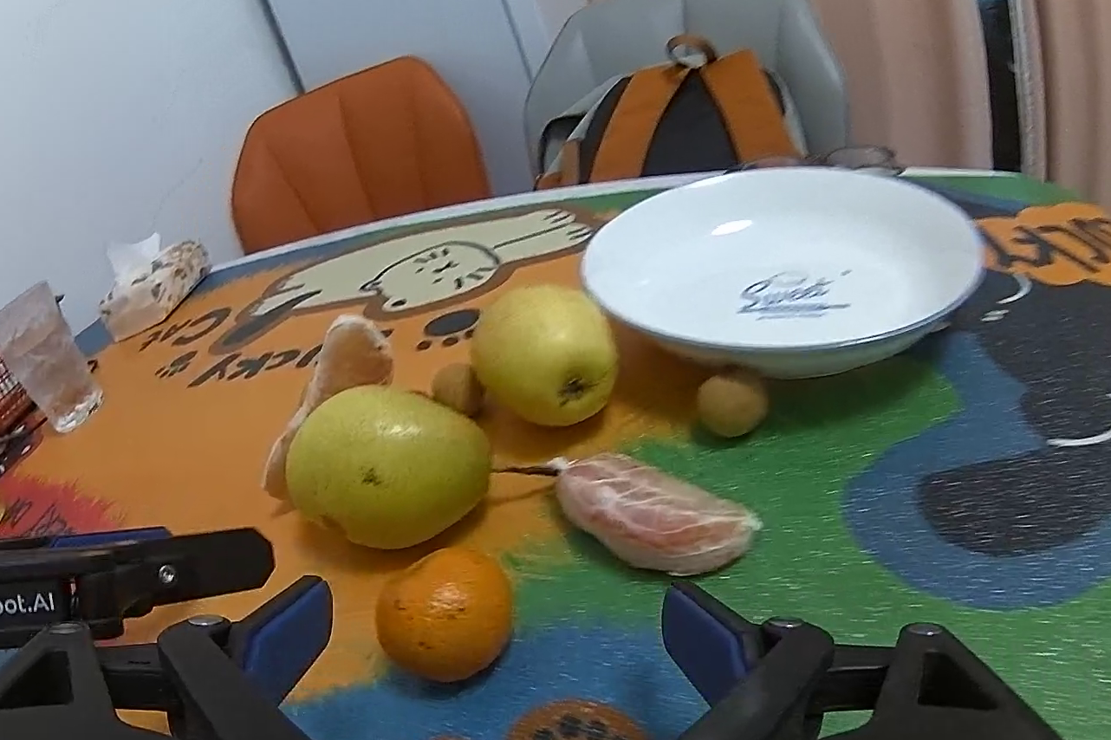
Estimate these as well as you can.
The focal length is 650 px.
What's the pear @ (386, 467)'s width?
Something like 7 cm.

